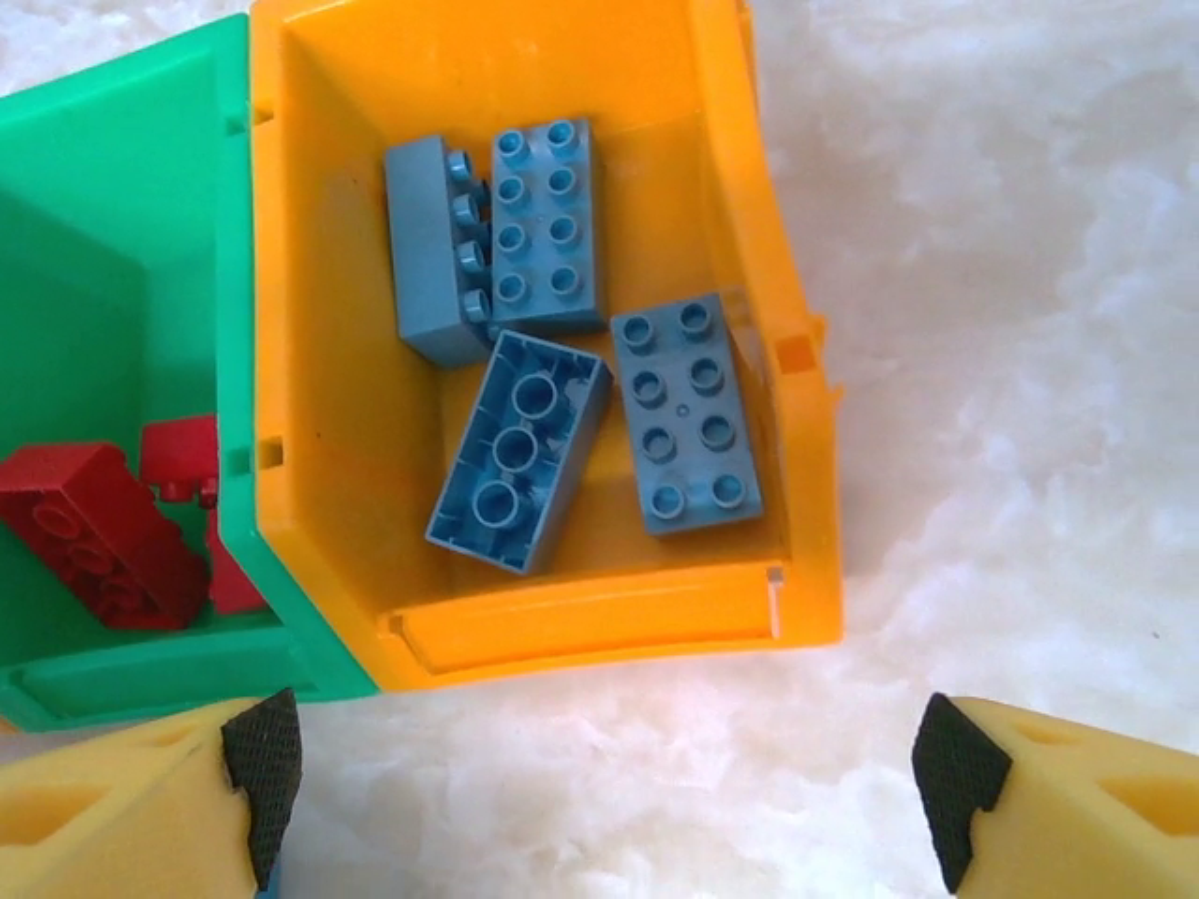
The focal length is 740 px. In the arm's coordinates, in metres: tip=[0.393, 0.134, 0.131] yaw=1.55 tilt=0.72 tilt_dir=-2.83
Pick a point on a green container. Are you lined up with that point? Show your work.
Green container: pixel (132, 244)
Where the gripper would land if it went straight down: (721, 675)
Offset right in the picture ≈ -0.208 m
Offset up in the picture ≈ 0.153 m
Picture right, in the arm's axes = (cos(yaw), sin(yaw)) = (cos(1.55), sin(1.55)) = (0.021, 1.000)
Picture up, in the arm's axes = (-sin(yaw), cos(yaw)) = (-1.000, 0.021)
Move = offset right × picture right + offset up × picture up = -0.208 × (0.021, 1.000) + 0.153 × (-1.000, 0.021) = (-0.157, -0.205) m
New position = tip + move = (0.393, 0.134) + (-0.157, -0.205) = (0.236, -0.071) m
Distance to move = √((-0.157)² + (-0.205)²) = 0.258 m
Lined up (within 0.02 m)? 0.258 ≥ 0.02, so no
